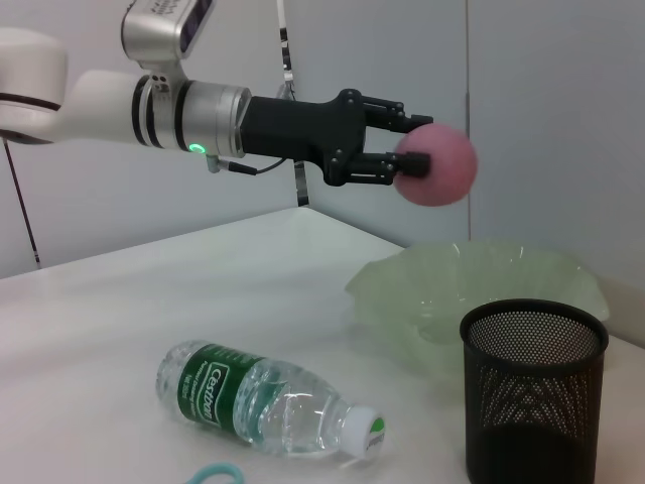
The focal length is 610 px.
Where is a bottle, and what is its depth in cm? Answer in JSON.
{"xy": [265, 400], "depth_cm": 41.9}
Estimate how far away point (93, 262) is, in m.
0.85
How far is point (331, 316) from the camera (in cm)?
63.9
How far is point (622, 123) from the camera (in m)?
0.49
